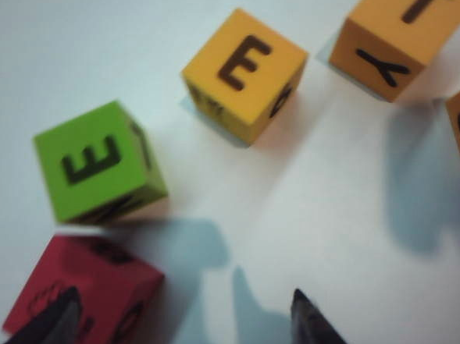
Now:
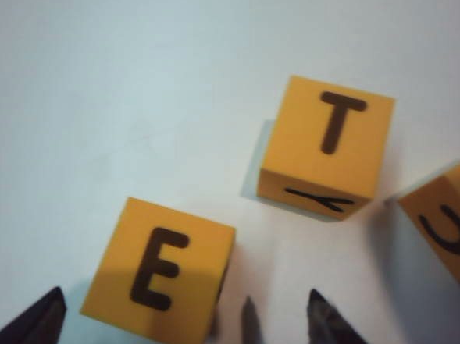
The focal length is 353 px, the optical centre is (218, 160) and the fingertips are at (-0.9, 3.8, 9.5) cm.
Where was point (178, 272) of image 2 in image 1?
[256, 69]
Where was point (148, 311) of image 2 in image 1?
[226, 88]
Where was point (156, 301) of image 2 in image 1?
[234, 83]
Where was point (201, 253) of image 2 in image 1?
[277, 62]
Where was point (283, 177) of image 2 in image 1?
[362, 31]
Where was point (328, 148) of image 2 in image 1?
[408, 18]
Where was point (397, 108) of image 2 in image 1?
out of view
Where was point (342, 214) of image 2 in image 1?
[393, 93]
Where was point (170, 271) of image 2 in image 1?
[250, 67]
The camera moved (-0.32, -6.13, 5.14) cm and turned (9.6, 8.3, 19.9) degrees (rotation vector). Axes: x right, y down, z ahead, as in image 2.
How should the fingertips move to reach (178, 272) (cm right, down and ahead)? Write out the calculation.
Match in image 1: (256, 69)
Lens distortion: small
With the camera's turn undone = (256, 69) rotated by (-9.6, -8.3, -19.9) degrees = (183, 130)
Shift in y = 130 - 272 = -142 px
Pixels from centre = 130 - 160 = -30 px
Depth = (focal length · move down - pixels from centre · move ahead) / shift = (353 · (-6.13) - (-30) · 5.14) / (-142) = (-2163.89 - (-154.2)) / (-142) = -2009.69 / (-142) = 14.2 cm
Right of the camera = (x - centre x) · depth / focal length = (178 - 218) · 14.2 / 353 = -1.6 cm
Down from the camera = (y - centre y) · depth / focal length = (272 - 160) · 14.2 / 353 = 4.5 cm
From the fingertips = (right, down, depth) - fingertips = (-1.6, 4.5, 14.2) - (-0.9, 3.8, 9.5) = (-0.7, 0.7, 4.7) cm
Would the fingertips close on that exact spot? no
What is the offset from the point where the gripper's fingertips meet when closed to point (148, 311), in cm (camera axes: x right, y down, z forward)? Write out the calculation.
Match in image 1: (226, 88)
Lens distortion: small
With the camera's turn undone = (226, 88) rotated by (-9.6, -8.3, -19.9) degrees = (161, 157)
Shift in y = 157 - 311 = -154 px
Pixels from centre = 157 - 160 = -3 px
Depth = (focal length · move down - pixels from centre · move ahead) / shift = (353 · (-6.13) - (-3) · 5.14) / (-154) = (-2163.89 - (-15.42)) / (-154) = -2148.47 / (-154) = 14.0 cm
Right of the camera = (x - centre x) · depth / focal length = (148 - 218) · 14.0 / 353 = -2.8 cm
Down from the camera = (y - centre y) · depth / focal length = (311 - 160) · 14.0 / 353 = 6.0 cm
From the fingertips = (right, down, depth) - fingertips = (-2.8, 6.0, 14.0) - (-0.9, 3.8, 9.5) = (-1.9, 2.2, 4.5) cm
Would the fingertips close on that exact spot? no
